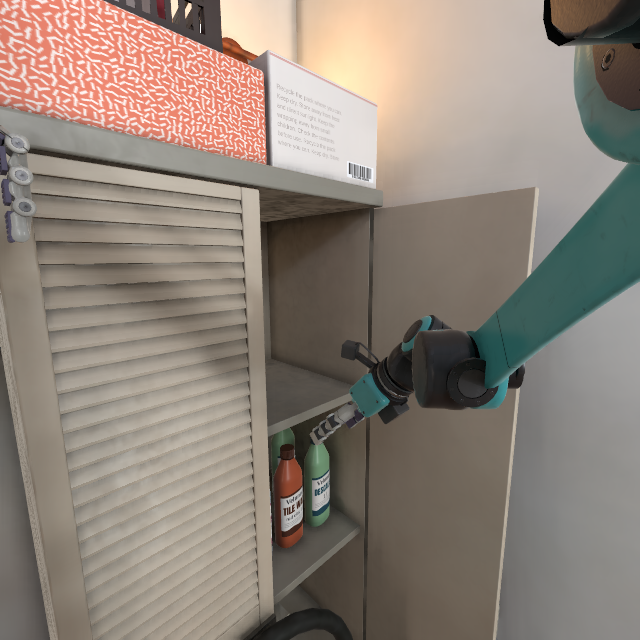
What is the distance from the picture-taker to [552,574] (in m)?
0.77

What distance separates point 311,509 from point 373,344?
49.0 centimetres

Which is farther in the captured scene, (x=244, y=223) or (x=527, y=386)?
(x=527, y=386)

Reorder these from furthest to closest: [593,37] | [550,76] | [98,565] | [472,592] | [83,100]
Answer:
[472,592]
[550,76]
[98,565]
[83,100]
[593,37]

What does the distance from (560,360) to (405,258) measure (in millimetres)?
378

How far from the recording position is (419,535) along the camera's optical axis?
82.2 centimetres

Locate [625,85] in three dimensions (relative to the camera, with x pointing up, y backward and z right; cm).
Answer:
(6.8, -10.1, 8.8)

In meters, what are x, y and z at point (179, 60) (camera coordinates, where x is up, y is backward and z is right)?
(0.353, -0.473, -0.191)

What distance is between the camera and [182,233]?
0.50 m

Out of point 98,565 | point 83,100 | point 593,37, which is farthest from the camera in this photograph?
point 98,565

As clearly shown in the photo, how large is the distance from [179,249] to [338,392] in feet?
1.72

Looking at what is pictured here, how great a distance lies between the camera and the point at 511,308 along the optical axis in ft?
0.90

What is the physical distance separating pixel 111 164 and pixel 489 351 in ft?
1.58

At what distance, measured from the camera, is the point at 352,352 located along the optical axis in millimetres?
542

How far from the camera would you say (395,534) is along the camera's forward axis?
34.57 inches

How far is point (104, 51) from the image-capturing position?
41.4 cm

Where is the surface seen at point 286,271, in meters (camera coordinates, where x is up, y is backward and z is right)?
(0.147, -1.054, -0.102)

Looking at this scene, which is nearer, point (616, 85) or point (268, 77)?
point (616, 85)

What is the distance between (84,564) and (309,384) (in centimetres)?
56.4

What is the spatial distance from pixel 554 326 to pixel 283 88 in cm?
58.6

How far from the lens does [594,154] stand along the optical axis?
63.3 cm

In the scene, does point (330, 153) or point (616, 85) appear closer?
point (616, 85)

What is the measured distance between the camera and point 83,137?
0.40 meters
